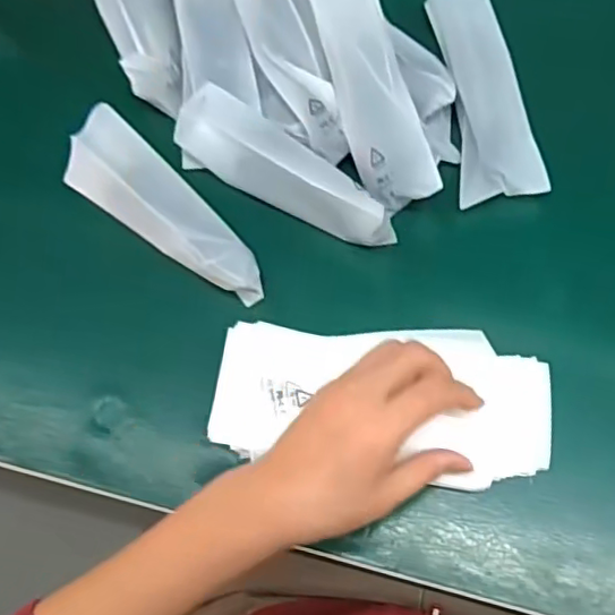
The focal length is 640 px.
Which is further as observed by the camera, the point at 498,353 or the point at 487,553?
the point at 498,353

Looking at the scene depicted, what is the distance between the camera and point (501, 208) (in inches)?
17.61

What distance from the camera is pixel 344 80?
0.444 meters

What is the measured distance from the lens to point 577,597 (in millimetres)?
341

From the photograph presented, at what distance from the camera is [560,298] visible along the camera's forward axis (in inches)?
16.40

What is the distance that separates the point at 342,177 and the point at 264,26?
0.372 ft

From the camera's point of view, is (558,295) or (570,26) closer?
(558,295)

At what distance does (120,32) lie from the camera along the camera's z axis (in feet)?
1.682

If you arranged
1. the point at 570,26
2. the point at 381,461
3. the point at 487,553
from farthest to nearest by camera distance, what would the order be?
the point at 570,26 → the point at 487,553 → the point at 381,461

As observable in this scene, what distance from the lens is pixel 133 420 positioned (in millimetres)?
428

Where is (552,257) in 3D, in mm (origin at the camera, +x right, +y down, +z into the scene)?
(171, -32, 432)

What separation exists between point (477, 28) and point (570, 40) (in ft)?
0.297

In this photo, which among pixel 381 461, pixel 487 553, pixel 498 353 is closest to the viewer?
pixel 381 461

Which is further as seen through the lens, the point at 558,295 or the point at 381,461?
the point at 558,295

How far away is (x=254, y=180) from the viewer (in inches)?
17.96

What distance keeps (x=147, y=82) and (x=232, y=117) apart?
64 mm

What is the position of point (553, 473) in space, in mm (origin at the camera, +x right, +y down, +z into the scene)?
(153, 104, 366)

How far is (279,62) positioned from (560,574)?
377mm

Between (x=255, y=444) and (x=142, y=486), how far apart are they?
0.275 ft

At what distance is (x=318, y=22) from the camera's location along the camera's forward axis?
0.453 meters

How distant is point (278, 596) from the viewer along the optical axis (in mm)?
438

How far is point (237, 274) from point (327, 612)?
8.64 inches

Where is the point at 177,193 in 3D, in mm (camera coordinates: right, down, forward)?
(-79, -67, 459)
